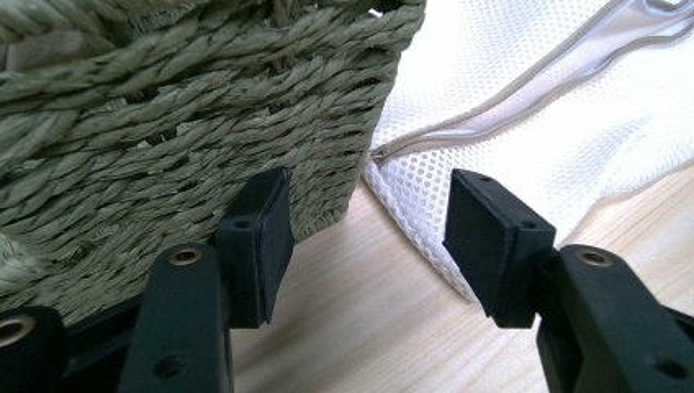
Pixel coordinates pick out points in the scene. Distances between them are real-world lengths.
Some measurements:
Input: I want to know how far point (x=406, y=218) is from point (x=648, y=248).
Output: 123 mm
Input: Range to point (x=648, y=248)?
Output: 172 mm
Input: When you look at this photo, can you tell me which of the two, point (x=120, y=148) or point (x=675, y=71), is positioned farther away from the camera that took it?
Output: point (x=675, y=71)
Input: Please report the distance between the lens and point (x=632, y=103).
Output: 207 mm
Input: How far off is point (x=428, y=38) from whoever took this picture?
Output: 223 mm
Input: Is the distance from the camera to point (x=576, y=36) greater than the distance to point (x=406, y=218)? (Y/N)
Output: Y
Input: Say how far point (x=632, y=103) is from point (x=120, y=148).
Output: 257 mm
Input: Next, the distance between point (x=428, y=38) and point (x=675, y=71).
Output: 162 mm
